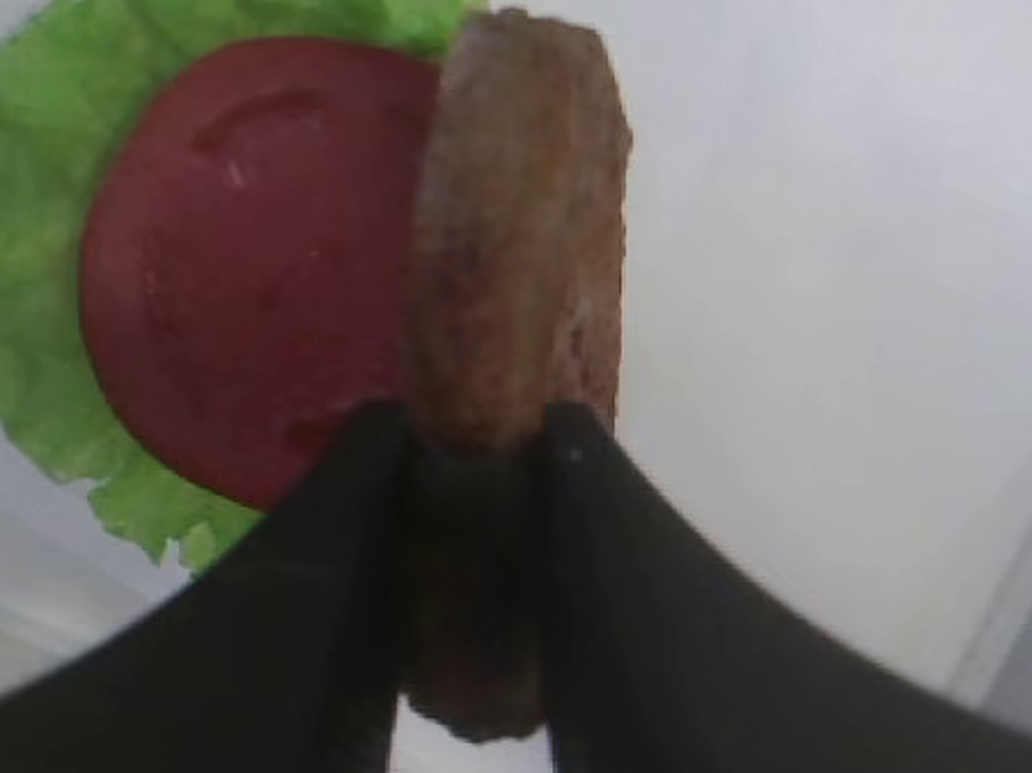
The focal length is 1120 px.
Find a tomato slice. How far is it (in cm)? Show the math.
Pixel: (246, 248)
Endpoints: (217, 489), (276, 36)
Span in pixels = sqrt((276 - 217)^2 + (489 - 36)^2) = 457 px
Actual span ≈ 7.9 cm
Depth = focal length * actual span / span in pixels = 1120 * 7.9 / 457 = 19.4 cm
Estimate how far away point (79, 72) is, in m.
0.191
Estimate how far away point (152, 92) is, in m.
0.192
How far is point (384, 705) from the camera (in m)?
0.099
